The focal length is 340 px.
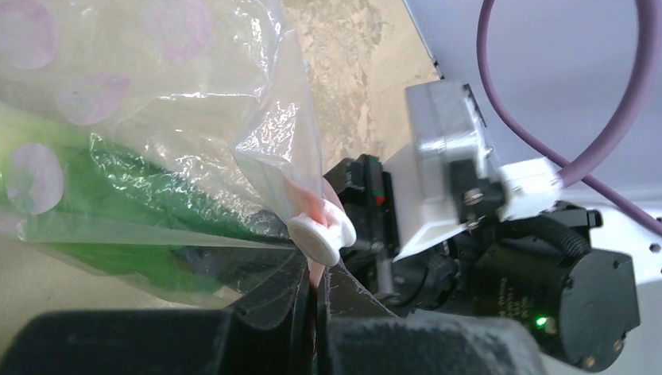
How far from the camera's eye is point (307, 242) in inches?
4.35

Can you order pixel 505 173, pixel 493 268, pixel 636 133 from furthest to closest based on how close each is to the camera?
pixel 636 133 > pixel 493 268 > pixel 505 173

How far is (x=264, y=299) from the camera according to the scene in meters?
0.08

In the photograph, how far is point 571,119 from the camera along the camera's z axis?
23.15 inches

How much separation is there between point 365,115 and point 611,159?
47.3cm

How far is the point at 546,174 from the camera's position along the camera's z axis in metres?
0.13

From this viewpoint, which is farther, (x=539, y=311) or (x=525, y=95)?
(x=525, y=95)

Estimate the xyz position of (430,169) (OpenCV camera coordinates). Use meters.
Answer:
(0.039, -0.007, 0.135)

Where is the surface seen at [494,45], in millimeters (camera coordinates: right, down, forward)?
(276, -239, 569)

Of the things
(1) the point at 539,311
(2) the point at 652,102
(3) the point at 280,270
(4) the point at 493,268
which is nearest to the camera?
(3) the point at 280,270

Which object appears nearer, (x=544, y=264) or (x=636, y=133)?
(x=544, y=264)

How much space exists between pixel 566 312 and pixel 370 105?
35.7 cm

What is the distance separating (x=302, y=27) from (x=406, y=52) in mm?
205

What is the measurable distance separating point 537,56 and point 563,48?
0.04 meters

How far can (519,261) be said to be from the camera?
173mm

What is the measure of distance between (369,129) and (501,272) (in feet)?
1.00

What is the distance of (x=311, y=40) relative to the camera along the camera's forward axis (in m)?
0.40

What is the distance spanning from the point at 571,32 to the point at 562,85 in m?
0.09

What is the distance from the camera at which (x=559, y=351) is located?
0.15 m

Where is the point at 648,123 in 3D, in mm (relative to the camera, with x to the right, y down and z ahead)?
(498, -100, 524)

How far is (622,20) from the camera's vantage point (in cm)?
45.6

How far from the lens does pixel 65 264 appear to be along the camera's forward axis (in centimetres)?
23.5

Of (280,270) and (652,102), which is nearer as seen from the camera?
(280,270)
